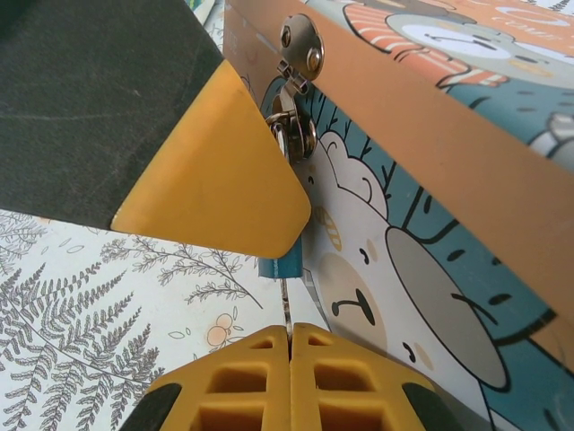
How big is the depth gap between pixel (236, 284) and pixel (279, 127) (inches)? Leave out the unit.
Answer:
3.6
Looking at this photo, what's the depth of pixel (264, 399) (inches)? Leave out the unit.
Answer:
2.4
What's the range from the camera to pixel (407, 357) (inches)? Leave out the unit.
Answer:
2.8
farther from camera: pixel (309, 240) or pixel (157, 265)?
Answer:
pixel (157, 265)
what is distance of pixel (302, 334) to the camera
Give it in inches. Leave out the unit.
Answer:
3.3
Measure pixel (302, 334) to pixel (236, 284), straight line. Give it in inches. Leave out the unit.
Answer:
4.2
